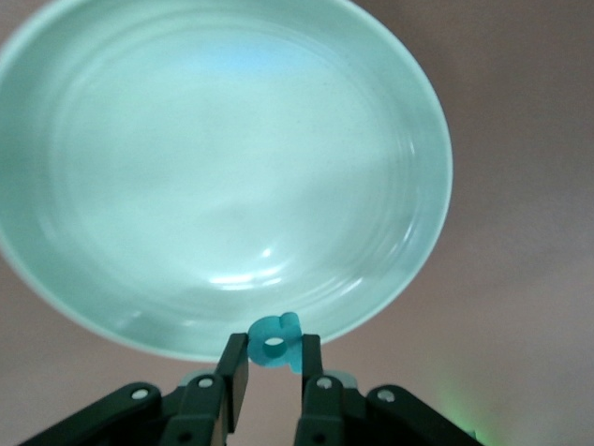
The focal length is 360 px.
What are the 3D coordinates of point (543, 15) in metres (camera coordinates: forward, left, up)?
(0.147, -0.101, 0.085)

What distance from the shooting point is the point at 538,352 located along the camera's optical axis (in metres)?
0.31

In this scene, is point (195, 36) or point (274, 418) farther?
point (274, 418)

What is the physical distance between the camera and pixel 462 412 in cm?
36.3

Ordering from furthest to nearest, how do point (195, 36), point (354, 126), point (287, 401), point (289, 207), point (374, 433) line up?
point (287, 401) > point (289, 207) > point (354, 126) > point (195, 36) > point (374, 433)

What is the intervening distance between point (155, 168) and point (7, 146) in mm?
53

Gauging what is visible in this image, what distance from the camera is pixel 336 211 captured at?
19.1 centimetres

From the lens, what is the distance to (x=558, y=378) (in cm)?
34.0

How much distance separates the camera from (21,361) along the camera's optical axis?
0.794ft

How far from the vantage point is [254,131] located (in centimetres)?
16.1

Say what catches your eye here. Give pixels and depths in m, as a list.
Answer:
- green plate (167, 186): 0.172 m

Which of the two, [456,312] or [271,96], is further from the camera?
[456,312]

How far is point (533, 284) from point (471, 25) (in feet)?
0.61

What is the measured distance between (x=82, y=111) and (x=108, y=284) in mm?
93

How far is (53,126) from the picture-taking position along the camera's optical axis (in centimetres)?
14.4

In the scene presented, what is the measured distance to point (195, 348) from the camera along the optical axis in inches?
8.55

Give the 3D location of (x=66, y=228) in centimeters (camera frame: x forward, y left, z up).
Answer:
(17.2, 10.9, -0.2)

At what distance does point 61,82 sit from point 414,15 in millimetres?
137
